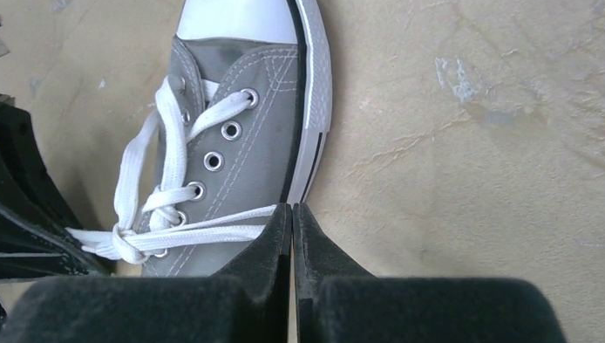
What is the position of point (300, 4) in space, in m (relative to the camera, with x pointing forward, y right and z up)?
(0.174, -0.001, 0.077)

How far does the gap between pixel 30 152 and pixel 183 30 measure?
12.4 centimetres

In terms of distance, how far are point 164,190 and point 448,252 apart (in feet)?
0.43

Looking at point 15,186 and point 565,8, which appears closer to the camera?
point 565,8

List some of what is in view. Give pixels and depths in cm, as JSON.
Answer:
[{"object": "knot", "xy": [124, 246], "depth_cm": 17.1}]

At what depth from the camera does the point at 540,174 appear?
0.527ft

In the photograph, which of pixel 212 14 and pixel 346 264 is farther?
pixel 212 14

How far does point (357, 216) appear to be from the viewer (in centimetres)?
19.4

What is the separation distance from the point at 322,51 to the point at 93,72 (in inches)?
7.60

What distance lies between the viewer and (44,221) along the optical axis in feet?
0.73

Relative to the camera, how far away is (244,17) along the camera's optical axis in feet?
0.56

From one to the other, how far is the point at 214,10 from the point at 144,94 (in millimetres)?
106

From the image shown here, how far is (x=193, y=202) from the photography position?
0.17 m

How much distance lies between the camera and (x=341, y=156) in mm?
198

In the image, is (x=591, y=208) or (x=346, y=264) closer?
(x=346, y=264)

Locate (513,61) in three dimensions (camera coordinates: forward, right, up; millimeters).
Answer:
(165, 92, 48)

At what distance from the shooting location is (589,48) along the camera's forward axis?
154 millimetres

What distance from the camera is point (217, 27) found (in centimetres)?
17.6
